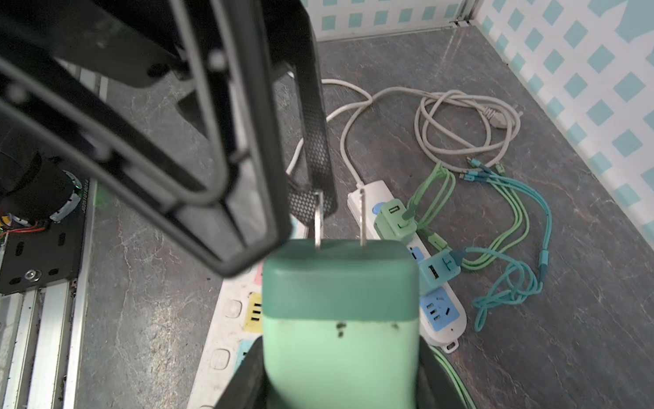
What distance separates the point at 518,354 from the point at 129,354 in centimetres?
41.3

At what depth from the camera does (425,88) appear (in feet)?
1.67

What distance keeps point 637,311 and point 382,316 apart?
475mm

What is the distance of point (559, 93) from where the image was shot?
508mm

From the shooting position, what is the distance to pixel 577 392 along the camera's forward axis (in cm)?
31.5

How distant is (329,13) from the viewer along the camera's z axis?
59.0cm

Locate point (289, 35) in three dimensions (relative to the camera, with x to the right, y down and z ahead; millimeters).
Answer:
(-15, -65, 119)

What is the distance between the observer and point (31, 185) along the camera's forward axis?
304 millimetres

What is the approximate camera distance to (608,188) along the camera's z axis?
0.46m

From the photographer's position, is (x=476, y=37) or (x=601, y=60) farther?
(x=476, y=37)

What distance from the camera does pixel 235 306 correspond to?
0.31 meters

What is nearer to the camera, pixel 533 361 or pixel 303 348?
pixel 303 348

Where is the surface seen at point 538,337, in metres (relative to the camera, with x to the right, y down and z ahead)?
(0.244, 0.143, 0.336)

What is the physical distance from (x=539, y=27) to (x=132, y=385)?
77.9 cm

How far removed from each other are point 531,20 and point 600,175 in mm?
295

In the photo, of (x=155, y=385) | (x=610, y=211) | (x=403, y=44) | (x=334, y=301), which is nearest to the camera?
(x=334, y=301)

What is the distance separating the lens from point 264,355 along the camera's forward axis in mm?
81

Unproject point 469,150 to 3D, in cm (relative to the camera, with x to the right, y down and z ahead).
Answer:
(20.6, -7.4, 41.3)

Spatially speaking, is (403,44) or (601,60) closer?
(601,60)

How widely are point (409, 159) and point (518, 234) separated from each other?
17.7cm

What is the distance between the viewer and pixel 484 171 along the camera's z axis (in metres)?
0.42

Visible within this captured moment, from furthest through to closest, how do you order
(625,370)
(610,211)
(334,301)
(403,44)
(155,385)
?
(403,44)
(610,211)
(625,370)
(155,385)
(334,301)
